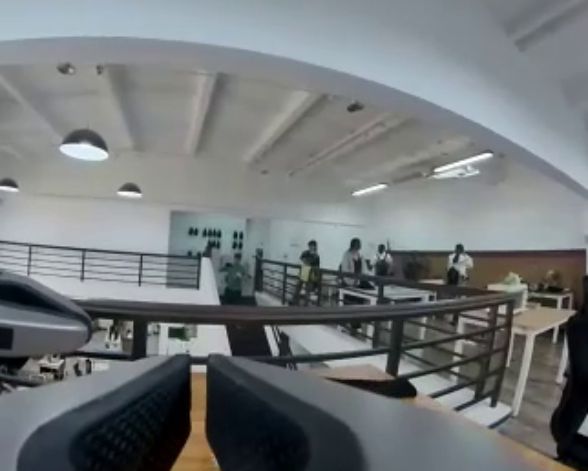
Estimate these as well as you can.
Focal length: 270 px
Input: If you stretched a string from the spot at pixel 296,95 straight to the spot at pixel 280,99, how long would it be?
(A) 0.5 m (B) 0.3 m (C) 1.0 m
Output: (B)
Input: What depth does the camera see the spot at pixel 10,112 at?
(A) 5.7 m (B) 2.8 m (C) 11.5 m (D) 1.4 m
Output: (B)
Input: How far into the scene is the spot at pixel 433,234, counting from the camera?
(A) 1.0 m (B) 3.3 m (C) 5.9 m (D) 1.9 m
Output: (C)
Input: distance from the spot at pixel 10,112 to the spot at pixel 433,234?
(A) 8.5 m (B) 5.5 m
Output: (A)
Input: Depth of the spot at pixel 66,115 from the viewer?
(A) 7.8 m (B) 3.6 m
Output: (B)
